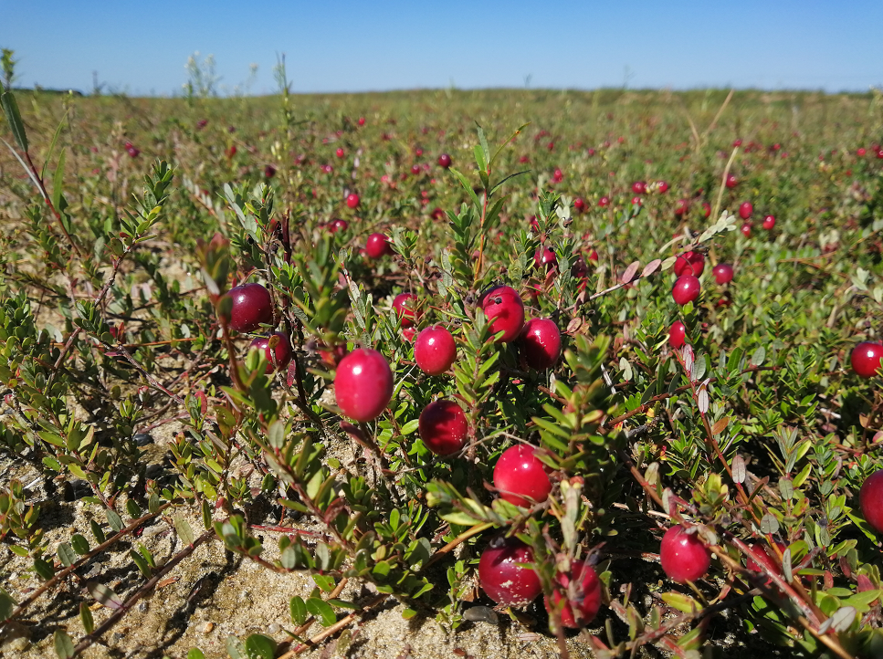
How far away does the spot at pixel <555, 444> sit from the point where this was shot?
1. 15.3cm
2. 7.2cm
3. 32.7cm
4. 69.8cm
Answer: 1
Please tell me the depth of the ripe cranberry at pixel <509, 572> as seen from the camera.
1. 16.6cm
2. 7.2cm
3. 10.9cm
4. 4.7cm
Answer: 1
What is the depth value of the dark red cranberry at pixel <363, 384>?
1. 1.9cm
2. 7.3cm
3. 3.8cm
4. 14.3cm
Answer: 4
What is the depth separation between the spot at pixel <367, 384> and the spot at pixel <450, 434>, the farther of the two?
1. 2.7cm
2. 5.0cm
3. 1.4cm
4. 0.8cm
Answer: 1
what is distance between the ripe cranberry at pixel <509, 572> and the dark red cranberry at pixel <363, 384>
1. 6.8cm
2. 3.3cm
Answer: 1
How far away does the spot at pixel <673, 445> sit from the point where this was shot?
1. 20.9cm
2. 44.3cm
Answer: 1
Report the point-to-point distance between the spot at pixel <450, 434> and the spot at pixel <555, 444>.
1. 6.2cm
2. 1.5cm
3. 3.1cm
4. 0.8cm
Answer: 3
